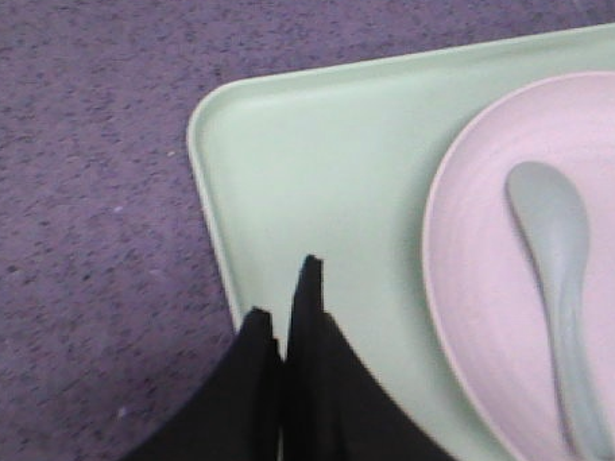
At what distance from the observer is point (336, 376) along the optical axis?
9.4cm

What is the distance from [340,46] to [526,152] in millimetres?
113

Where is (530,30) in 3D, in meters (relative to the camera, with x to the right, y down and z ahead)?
(0.128, -0.115, 0.379)

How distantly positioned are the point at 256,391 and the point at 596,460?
0.809 feet

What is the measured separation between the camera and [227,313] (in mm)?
291

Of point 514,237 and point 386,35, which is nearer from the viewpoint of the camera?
point 514,237

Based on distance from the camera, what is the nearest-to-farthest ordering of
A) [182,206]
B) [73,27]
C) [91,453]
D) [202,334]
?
[91,453] → [202,334] → [182,206] → [73,27]

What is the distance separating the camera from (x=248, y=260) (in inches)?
11.78

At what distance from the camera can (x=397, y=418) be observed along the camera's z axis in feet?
0.279

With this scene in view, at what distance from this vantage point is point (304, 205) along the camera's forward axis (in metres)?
0.314

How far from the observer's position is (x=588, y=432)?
0.961ft

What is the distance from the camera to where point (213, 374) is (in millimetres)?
97

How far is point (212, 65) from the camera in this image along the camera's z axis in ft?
1.118

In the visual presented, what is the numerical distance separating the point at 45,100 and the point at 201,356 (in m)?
0.148

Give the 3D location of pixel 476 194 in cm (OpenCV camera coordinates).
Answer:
(8.3, -1.8, 32.4)

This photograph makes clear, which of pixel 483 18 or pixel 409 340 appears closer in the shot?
pixel 409 340

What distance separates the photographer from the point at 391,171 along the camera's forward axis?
0.327 m

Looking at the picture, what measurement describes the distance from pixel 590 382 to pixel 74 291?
23.0cm

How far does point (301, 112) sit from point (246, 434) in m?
0.268

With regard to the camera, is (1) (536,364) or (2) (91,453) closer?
(2) (91,453)

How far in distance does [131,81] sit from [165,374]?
5.81 inches

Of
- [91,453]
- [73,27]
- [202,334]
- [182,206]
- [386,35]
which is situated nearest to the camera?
[91,453]

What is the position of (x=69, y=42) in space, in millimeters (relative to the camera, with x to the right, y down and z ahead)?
(-121, -96, 334)
